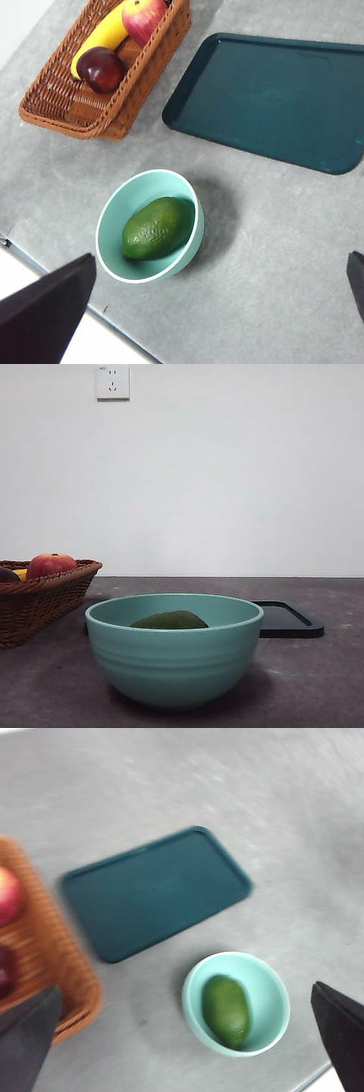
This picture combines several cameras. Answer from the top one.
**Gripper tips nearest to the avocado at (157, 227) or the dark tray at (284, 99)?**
The avocado.

